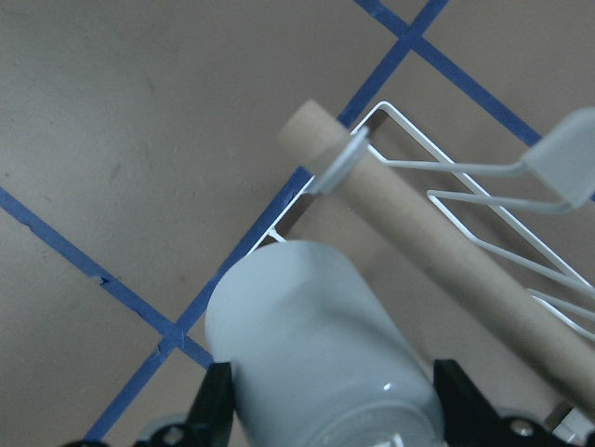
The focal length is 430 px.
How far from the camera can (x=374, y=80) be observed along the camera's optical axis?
271 mm

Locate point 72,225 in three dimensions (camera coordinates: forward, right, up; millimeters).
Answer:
(273, -144, -1)

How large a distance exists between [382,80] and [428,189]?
0.074 meters

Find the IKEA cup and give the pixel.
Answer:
(316, 345)

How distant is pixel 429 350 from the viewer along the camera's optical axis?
27.8 centimetres

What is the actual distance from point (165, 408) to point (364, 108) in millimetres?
230

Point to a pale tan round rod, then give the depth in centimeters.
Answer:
[438,241], 9.8 centimeters

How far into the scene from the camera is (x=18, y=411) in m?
0.277

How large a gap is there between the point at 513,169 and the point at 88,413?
31.3 centimetres

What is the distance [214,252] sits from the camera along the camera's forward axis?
274 millimetres

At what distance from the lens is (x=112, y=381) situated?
277 millimetres

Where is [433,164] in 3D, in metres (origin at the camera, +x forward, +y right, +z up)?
(0.271, 0.084, 0.037)

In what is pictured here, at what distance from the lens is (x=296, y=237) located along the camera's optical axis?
0.274 m

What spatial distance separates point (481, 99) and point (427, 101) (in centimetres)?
3.4

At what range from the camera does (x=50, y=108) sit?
27.0 centimetres

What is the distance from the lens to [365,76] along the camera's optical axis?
0.888 ft
